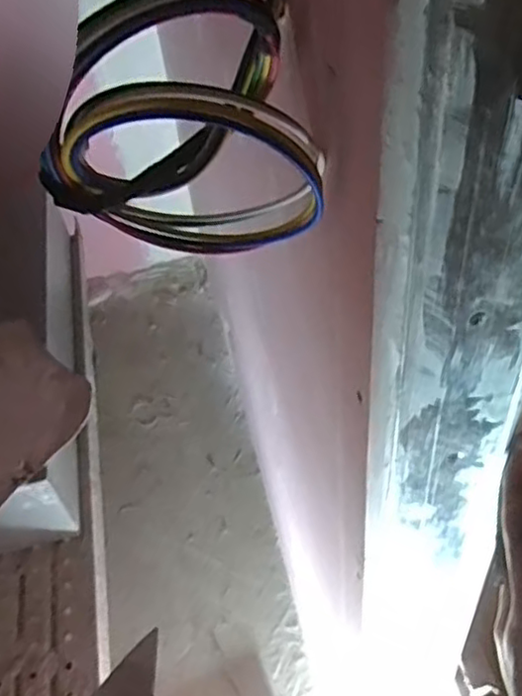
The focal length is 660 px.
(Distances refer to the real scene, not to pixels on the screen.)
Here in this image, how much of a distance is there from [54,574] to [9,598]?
9.2cm

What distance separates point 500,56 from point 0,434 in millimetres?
1158

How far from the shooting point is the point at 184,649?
1438mm

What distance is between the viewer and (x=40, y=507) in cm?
118.8

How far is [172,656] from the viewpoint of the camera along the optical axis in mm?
1422

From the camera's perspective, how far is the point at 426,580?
4.773ft

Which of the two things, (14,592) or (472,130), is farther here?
(14,592)

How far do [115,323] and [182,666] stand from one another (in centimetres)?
118.0

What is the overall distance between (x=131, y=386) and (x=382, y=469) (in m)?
1.709

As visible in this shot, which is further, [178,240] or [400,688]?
[400,688]

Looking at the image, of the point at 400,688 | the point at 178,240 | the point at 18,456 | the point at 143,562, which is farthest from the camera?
the point at 143,562

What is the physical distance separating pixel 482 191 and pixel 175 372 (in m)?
1.814

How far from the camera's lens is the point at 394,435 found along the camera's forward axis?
1.109ft

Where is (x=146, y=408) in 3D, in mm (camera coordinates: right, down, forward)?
(-339, 179, 1940)

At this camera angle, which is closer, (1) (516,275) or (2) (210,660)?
(1) (516,275)

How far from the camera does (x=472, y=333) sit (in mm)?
298

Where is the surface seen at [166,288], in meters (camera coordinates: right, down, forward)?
(-0.327, -0.206, 2.305)

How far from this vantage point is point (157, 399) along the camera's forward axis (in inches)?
77.48

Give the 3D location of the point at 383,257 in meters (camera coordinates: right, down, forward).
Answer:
(0.048, -0.035, 0.256)

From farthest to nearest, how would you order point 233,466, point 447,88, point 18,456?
point 233,466 > point 18,456 > point 447,88

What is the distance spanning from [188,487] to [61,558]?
52.1 centimetres

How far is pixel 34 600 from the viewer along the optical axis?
1217 mm

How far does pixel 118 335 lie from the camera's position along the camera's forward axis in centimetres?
217.2
